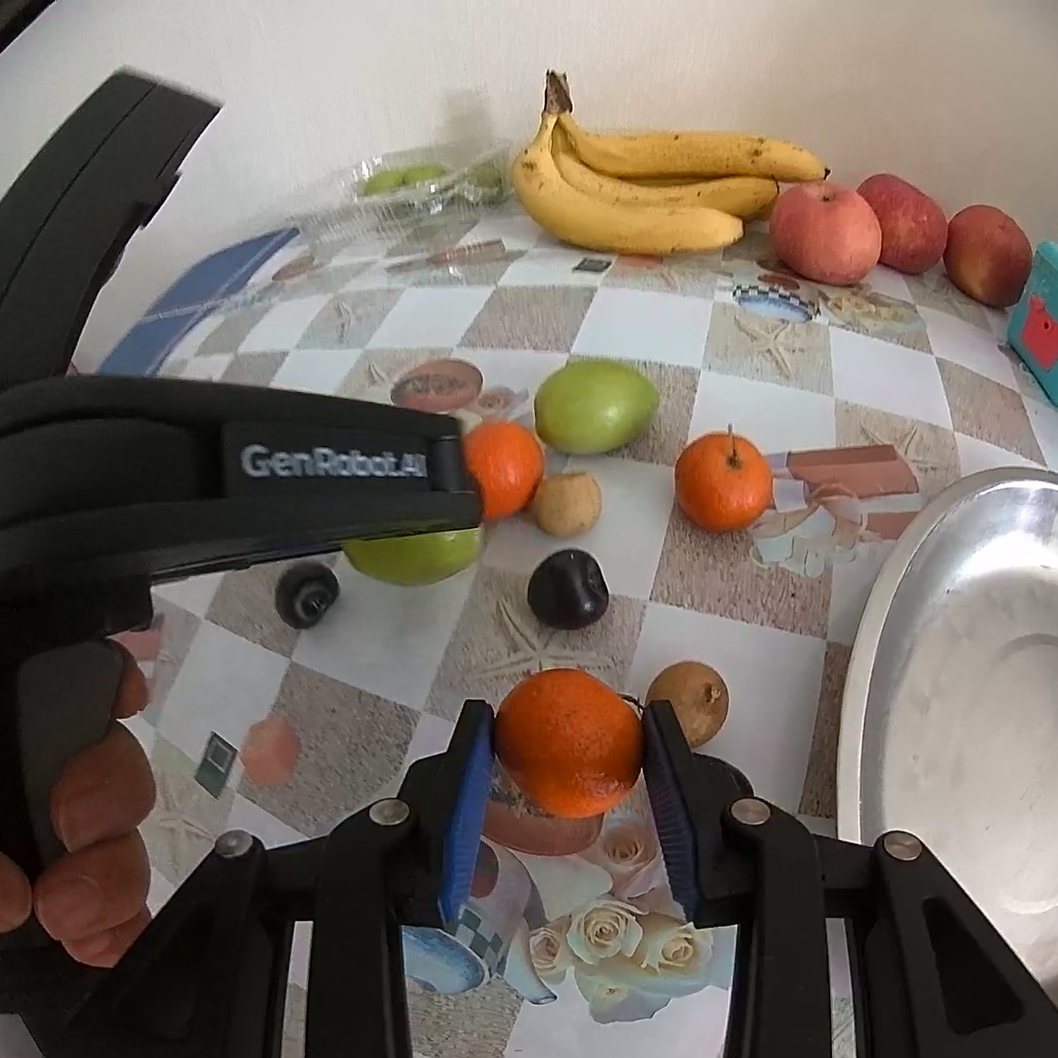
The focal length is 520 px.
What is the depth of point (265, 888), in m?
0.059
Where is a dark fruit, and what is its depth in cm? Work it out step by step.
Position in the image: (566, 590)
Edge pixels: (553, 553), (578, 628)
Span in the image = √((578 - 553)² + (628 - 553)²) = 79 px
Actual span ≈ 2.6 cm
Depth = focal length · actual span / span in the image = 520 · 2.6 / 79 = 17.1 cm
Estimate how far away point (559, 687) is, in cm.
11.4
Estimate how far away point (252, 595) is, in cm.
21.2
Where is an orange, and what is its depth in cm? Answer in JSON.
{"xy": [566, 739], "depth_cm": 10.7}
